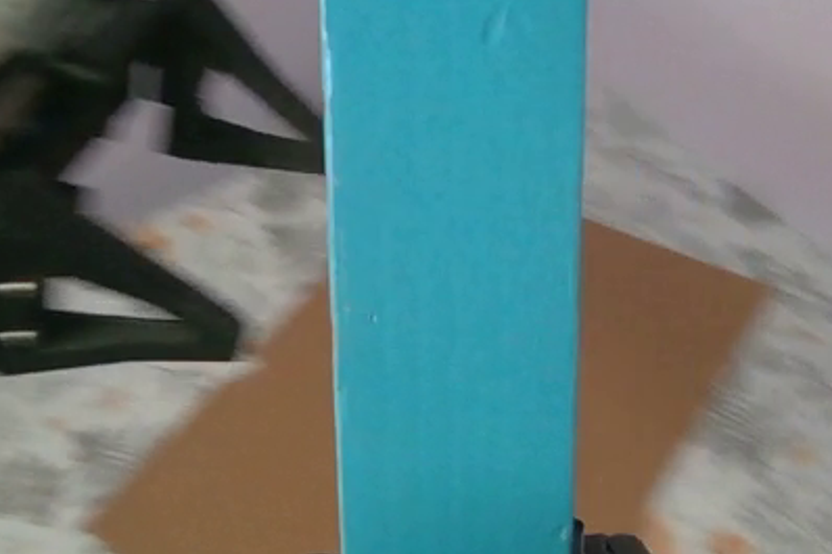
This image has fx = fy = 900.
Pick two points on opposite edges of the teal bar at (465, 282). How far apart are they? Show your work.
Actual span ≈ 2.1 cm
Endpoints: (333, 282), (578, 282)
Apparent span = 578 − 333 = 245 px
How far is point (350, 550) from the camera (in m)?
0.081
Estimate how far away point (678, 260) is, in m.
0.678
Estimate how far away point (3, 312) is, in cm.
25.2
